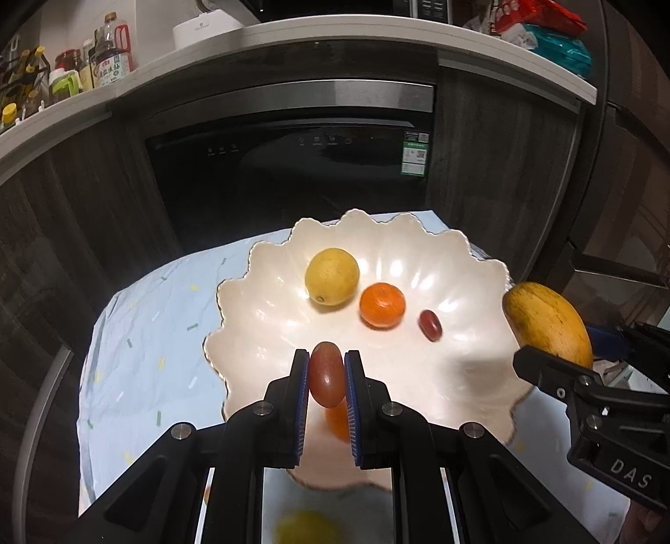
<question>distance from camera to pixel (x=312, y=228)? Report lengths in centimetres. A rough figure will do. Answer in a sentence.</question>
<answer>The distance between the lens and pixel (x=312, y=228) is 30 centimeters.</answer>
<question>Give me the depth of pixel (x=454, y=151). Report lengths in centimetres. A rough figure will do. Answer in a sentence.</question>
<answer>The distance from the camera to pixel (x=454, y=151) is 41 centimeters.</answer>
<question>What's the as-the-crow-flies distance from pixel (x=312, y=228) to pixel (x=339, y=367)? Report lengths in centimetres. A rough figure will do. Answer in a sentence.</question>
<answer>The direct distance between pixel (x=312, y=228) and pixel (x=339, y=367) works out to 21 centimeters.</answer>
<question>distance camera pixel (x=249, y=215)
Report lengths in centimetres. A rough figure will do. Answer in a sentence.</question>
<answer>From the viewpoint of this photo, pixel (x=249, y=215) is 55 centimeters away.</answer>
<question>Please report the distance between the lens and pixel (x=438, y=311). Report lengths in centimetres. A rough figure will do. Answer in a sentence.</question>
<answer>Looking through the camera, pixel (x=438, y=311) is about 27 centimeters away.</answer>
